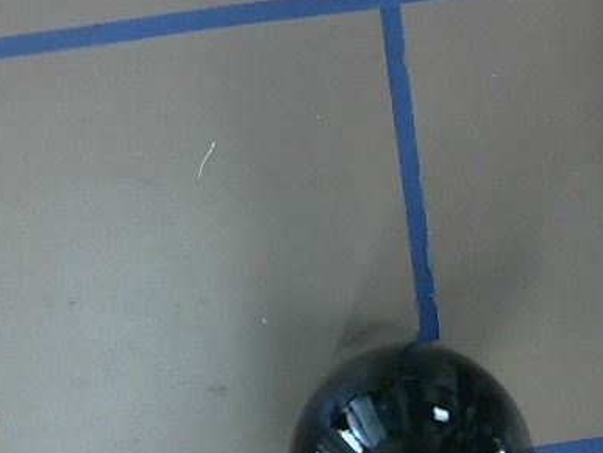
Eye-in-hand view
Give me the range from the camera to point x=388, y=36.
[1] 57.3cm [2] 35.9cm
2
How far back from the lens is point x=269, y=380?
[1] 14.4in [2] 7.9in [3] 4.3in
1
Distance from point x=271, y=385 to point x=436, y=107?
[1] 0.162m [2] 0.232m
1
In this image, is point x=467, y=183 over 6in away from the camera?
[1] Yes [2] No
1
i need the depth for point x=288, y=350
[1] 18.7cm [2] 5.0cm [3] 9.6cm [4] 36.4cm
4
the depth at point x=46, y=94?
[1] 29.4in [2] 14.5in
2
